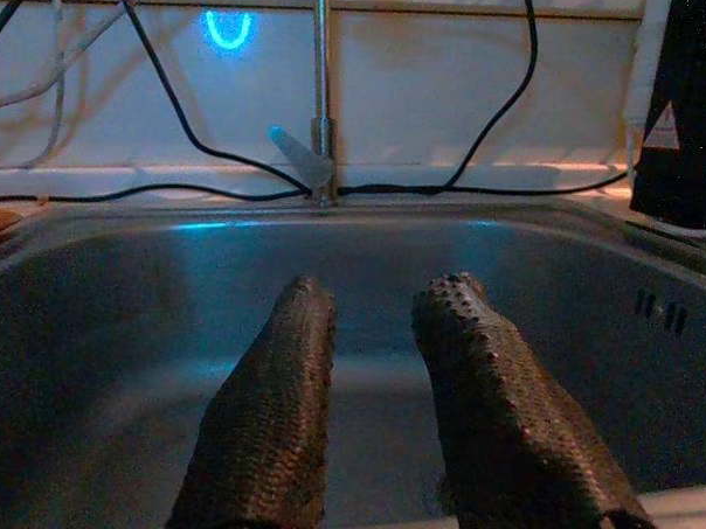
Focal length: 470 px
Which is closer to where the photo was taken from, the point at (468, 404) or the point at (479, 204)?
the point at (468, 404)
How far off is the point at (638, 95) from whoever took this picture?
Close to 43.2 centimeters.
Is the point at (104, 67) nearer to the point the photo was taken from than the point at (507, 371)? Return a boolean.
False
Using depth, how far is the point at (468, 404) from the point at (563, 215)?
Straight line: 43.1 centimeters.
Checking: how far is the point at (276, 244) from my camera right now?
44.2 centimeters from the camera.
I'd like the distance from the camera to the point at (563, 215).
45.4 centimeters.
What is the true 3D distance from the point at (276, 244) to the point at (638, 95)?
36.1 centimeters or so.
